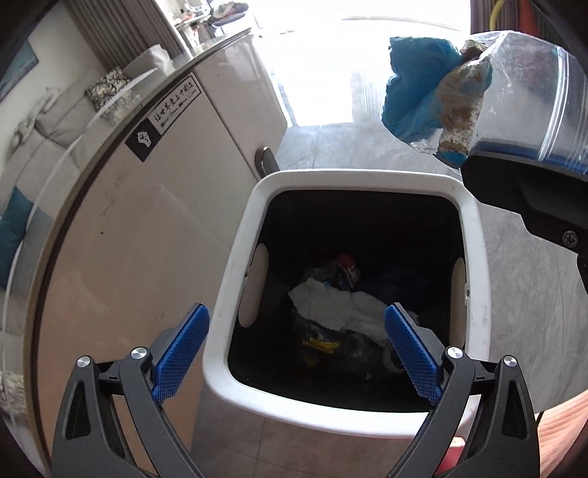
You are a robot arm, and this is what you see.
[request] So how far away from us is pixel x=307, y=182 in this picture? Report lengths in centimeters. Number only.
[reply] 19.0
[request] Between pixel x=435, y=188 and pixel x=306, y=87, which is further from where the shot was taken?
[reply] pixel x=306, y=87
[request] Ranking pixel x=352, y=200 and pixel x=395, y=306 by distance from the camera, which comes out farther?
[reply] pixel x=352, y=200
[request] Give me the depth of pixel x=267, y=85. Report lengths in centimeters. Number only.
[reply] 32.1
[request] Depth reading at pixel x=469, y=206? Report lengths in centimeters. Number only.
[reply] 13.6
